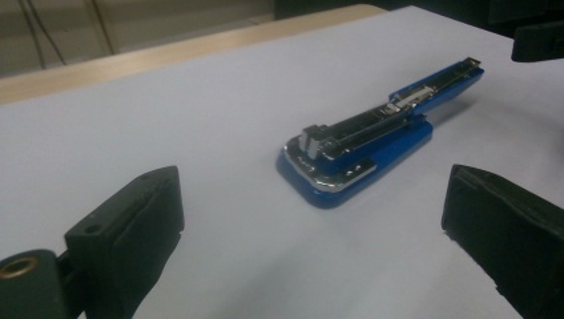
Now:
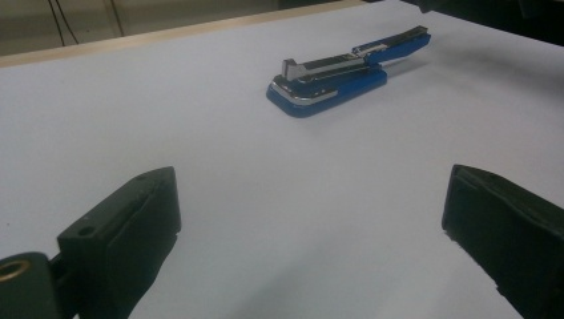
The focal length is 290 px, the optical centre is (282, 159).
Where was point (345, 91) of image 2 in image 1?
[383, 161]
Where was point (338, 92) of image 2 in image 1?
[376, 166]
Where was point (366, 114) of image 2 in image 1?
[415, 198]
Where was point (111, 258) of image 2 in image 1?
on the gripper
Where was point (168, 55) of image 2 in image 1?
[142, 97]
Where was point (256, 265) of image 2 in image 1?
out of view
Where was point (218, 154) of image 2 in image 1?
[211, 294]
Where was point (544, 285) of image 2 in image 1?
on the gripper
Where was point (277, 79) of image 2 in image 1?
[292, 146]
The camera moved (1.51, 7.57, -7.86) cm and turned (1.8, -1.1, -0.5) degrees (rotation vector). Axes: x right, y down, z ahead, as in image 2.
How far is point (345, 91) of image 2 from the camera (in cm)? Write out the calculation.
In image 1: (383, 161)
Lens distortion: small
Without the rotation = (383, 161) rotated by (-1.8, 1.1, 0.5) degrees = (389, 171)
Shift in y = 171 - 91 = 80 px
Pixels from centre = 171 - 159 = 12 px
Depth = (focal length * move down - pixels from centre * move ahead) / shift = (290 * 7.57 - 12 * (-7.86)) / 80 = (2195.3 - (-94.32)) / 80 = 2289.62 / 80 = 28.6 cm
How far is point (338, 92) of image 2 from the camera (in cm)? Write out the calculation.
In image 1: (376, 166)
Lens distortion: small
Without the rotation = (376, 166) rotated by (-1.8, 1.1, 0.5) degrees = (382, 176)
Shift in y = 176 - 92 = 84 px
Pixels from centre = 176 - 159 = 17 px
Depth = (focal length * move down - pixels from centre * move ahead) / shift = (290 * 7.57 - 17 * (-7.86)) / 84 = (2195.3 - (-133.62)) / 84 = 2328.92 / 84 = 27.7 cm
